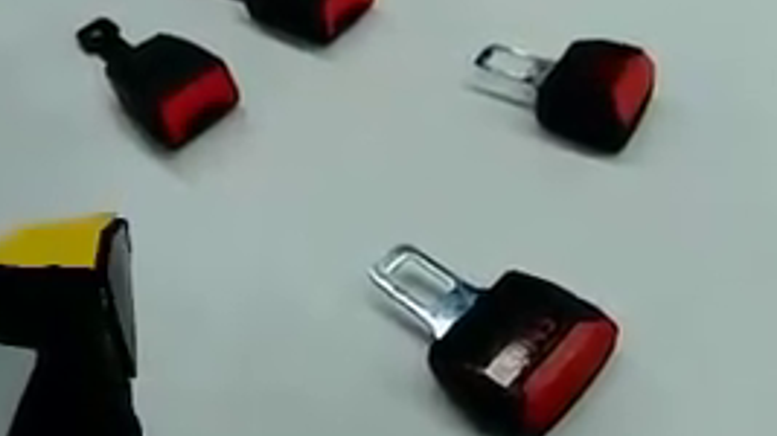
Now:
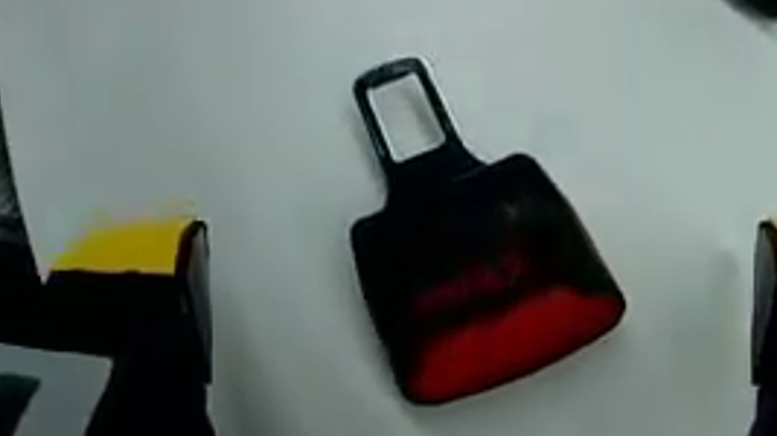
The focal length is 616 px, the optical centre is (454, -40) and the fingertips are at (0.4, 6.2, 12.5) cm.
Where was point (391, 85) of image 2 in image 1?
[395, 264]
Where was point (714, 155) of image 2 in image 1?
[615, 246]
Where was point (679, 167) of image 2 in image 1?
[598, 259]
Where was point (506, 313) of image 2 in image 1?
[553, 350]
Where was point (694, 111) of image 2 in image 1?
[590, 225]
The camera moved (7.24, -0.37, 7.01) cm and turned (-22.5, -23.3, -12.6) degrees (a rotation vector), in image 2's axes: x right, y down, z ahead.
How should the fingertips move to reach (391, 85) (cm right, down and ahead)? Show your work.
Same point in image 1: (395, 264)
Lens distortion: too large to triangulate
Estimated depth ≈ 17.6 cm
Right of the camera = (x − centre x) × depth / focal length = (391 − 454) × 17.6 / 616 = -1.8 cm
Down from the camera = (y − centre y) × depth / focal length = (85 − (-40)) × 17.6 / 616 = 3.6 cm
Offset = (right, down, depth) − fingertips = (-1.8, 3.6, 17.6) − (0.4, 6.2, 12.5) = (-2.2, -2.6, 5.1) cm
Between the fingers? no
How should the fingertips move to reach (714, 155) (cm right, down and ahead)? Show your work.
Same point in image 1: (615, 246)
Lens distortion: too large to triangulate
Estimated depth ≈ 14.7 cm
Right of the camera ≈ 6.9 cm
Down from the camera ≈ 5.2 cm
Offset = (right, down, depth) − fingertips = (6.9, 5.2, 14.7) − (0.4, 6.2, 12.5) = (6.5, -1.0, 2.2) cm
Between the fingers? no
